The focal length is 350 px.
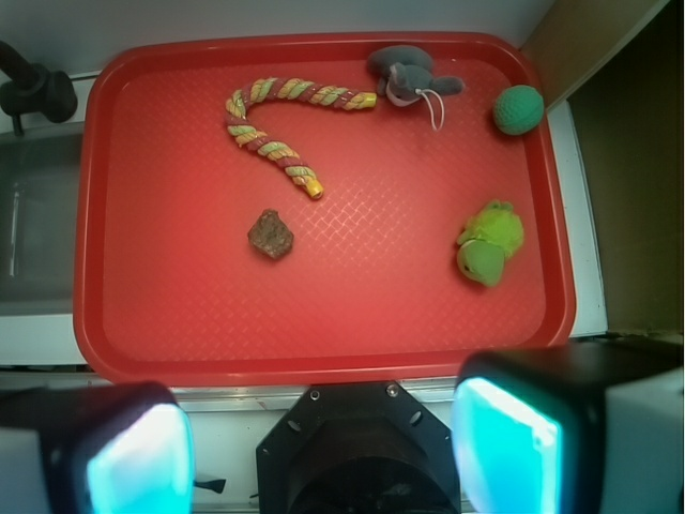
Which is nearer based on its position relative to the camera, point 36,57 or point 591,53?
point 591,53

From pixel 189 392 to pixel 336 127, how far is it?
0.255 meters

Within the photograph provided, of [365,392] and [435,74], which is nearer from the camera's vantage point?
[365,392]

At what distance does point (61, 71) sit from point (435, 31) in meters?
0.348

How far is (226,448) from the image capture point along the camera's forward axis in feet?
0.911

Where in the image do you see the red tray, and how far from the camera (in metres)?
(192,320), 0.288 metres

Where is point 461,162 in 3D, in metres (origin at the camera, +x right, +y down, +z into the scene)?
(0.120, -0.088, 0.306)

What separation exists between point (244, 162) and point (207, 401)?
0.661 ft

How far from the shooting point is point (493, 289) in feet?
0.964

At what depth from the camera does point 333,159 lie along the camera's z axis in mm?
305

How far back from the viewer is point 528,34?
0.305m

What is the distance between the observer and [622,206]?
10.69 inches

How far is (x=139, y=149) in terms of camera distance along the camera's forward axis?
306 millimetres

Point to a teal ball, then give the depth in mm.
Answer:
[518,108], 286 mm

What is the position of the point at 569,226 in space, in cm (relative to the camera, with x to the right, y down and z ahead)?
(21.8, -3.2, 30.3)

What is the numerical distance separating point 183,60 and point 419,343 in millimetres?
326

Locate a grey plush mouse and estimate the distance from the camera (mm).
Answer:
(412, 76), 274 mm

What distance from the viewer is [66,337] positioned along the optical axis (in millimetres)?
289

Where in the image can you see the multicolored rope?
(246, 134)

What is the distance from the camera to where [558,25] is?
0.270 metres

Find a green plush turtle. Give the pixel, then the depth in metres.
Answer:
[490, 241], 0.272 metres
